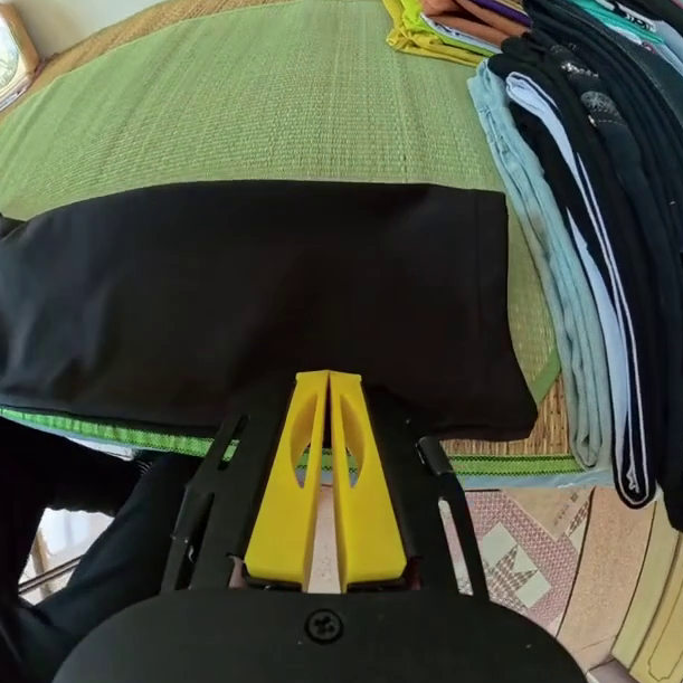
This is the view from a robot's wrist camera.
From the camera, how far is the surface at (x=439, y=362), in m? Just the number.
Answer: 0.232
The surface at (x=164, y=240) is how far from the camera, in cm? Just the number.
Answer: 25.6
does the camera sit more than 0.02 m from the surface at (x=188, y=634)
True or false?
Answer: true
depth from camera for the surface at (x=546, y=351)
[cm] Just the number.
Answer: 25.0
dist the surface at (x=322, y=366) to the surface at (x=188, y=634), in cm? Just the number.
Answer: 20.1
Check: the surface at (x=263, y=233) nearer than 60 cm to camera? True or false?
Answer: true
